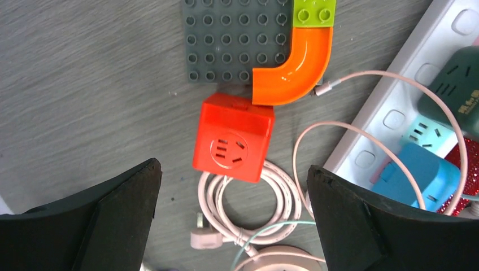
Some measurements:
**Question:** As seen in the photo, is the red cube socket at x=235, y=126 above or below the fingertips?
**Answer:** above

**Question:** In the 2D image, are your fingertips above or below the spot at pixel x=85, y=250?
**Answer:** above

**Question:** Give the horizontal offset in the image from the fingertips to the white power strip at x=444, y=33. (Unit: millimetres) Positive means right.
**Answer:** +158

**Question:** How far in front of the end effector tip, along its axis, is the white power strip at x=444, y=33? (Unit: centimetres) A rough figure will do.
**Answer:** 9

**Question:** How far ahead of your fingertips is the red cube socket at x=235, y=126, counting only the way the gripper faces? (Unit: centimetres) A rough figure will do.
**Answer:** 5

